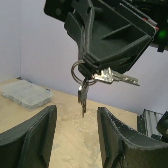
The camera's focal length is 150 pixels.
Compared with the fingertips, the key at (116, 76) sits off to the side by 3.1 cm to the right.
